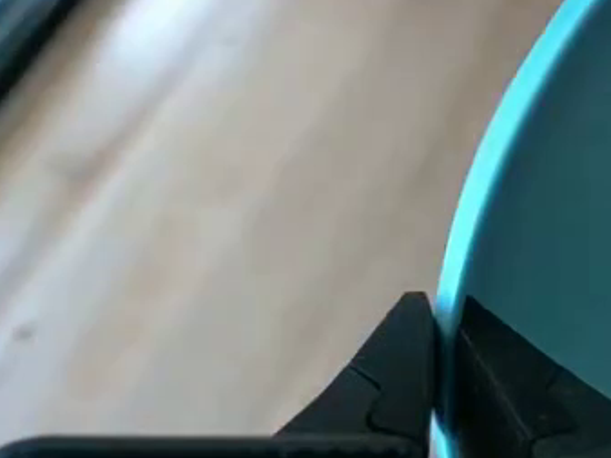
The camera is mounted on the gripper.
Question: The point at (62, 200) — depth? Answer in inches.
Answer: Around 14.0 inches.

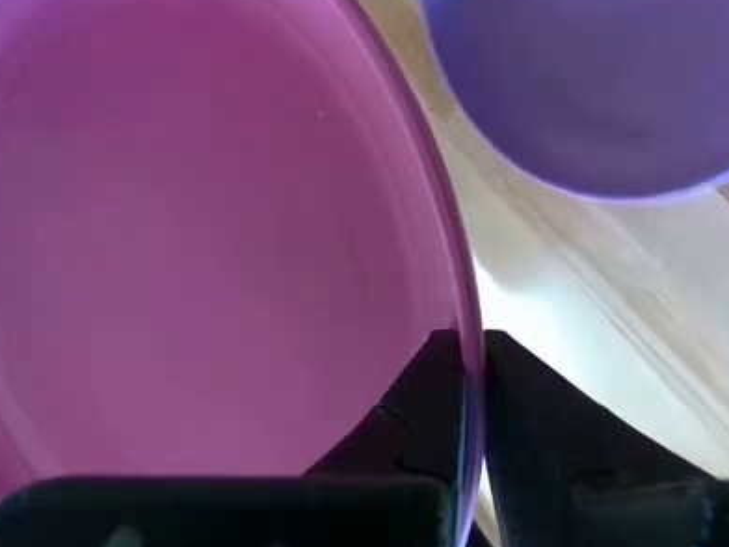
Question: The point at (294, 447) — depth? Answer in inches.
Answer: Around 5.6 inches.

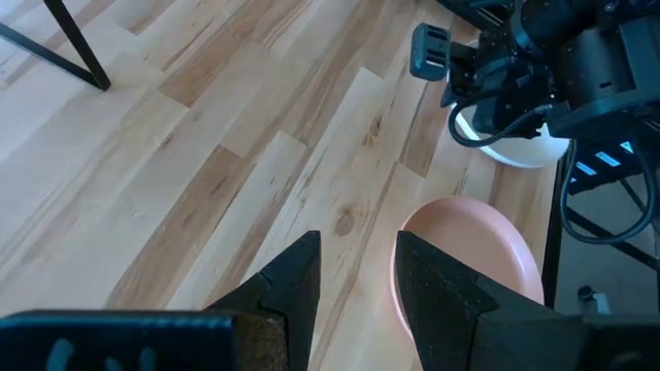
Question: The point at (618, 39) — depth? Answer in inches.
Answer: Around 8.9 inches.

